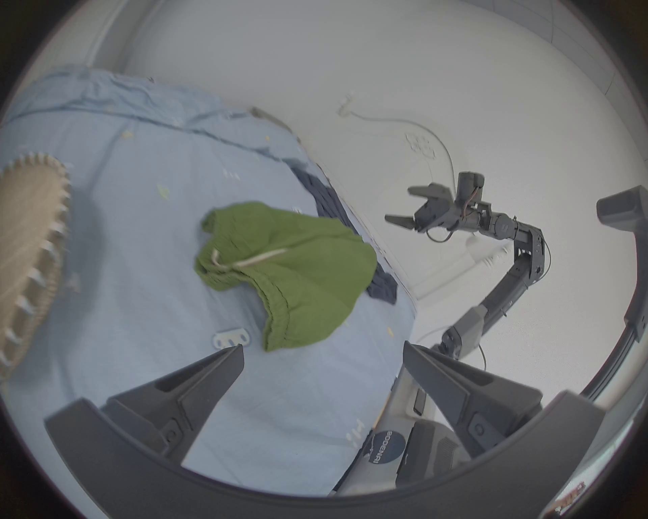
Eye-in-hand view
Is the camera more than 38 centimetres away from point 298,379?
No.

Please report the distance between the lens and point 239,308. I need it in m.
0.239 metres.

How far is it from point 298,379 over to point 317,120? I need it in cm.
167.4 centimetres.

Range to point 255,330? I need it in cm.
23.6 centimetres.

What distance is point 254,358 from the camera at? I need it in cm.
20.9 centimetres.

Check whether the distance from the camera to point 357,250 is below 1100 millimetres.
Yes.

